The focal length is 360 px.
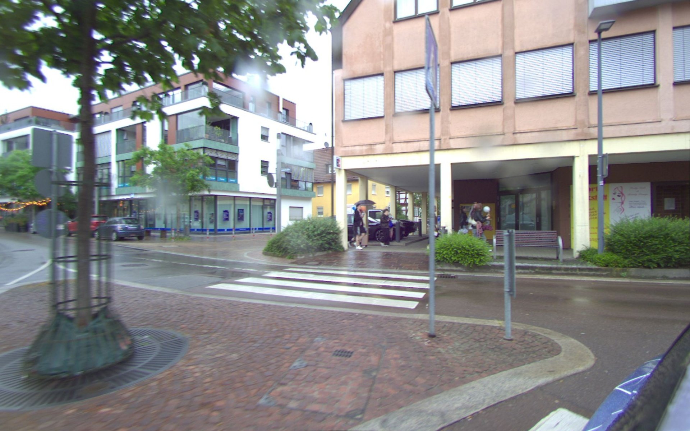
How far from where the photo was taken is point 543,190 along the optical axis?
1490 cm

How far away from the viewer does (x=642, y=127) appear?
33.3ft

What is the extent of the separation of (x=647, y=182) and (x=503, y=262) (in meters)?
7.13

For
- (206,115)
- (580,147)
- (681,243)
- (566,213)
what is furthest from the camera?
(566,213)

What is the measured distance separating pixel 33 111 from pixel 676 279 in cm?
5186

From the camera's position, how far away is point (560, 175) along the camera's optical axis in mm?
13490

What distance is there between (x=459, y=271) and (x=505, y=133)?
5019mm

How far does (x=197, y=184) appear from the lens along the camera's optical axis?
23404 mm

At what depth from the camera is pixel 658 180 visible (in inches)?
481

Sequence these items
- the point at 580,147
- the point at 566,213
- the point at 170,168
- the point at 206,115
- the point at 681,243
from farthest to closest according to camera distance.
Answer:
the point at 170,168
the point at 566,213
the point at 580,147
the point at 681,243
the point at 206,115

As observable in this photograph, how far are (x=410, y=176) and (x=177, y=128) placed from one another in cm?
2015

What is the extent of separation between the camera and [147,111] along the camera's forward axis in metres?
5.14

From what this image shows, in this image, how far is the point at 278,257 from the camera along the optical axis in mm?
12443

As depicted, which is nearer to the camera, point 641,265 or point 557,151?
point 641,265

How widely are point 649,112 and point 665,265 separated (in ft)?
13.9

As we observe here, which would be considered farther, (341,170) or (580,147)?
(341,170)

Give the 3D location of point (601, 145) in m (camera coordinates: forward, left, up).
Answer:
(9.48, -6.95, 1.68)

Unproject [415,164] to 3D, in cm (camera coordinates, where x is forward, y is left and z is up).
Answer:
(1291, -271, 163)

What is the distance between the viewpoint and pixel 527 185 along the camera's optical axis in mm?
18613

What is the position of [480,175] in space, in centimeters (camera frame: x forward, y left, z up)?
(1674, -659, 161)

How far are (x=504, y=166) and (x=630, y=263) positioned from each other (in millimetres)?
5693

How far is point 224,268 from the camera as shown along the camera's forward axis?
1006 centimetres

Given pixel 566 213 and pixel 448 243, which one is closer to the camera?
pixel 448 243
